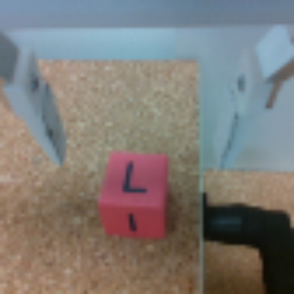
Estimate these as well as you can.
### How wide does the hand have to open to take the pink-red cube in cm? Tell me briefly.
roughly 3.2 centimetres

